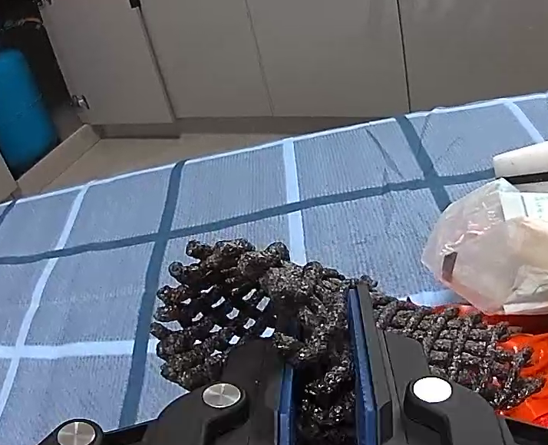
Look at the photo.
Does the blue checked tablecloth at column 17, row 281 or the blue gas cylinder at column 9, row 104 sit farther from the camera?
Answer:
blue gas cylinder
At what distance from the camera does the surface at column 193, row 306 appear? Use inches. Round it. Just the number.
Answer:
5
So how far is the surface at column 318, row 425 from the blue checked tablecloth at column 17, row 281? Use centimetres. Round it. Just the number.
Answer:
34
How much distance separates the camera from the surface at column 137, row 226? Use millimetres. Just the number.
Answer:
381
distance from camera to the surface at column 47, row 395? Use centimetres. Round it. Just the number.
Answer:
26
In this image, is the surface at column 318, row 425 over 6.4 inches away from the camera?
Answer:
no
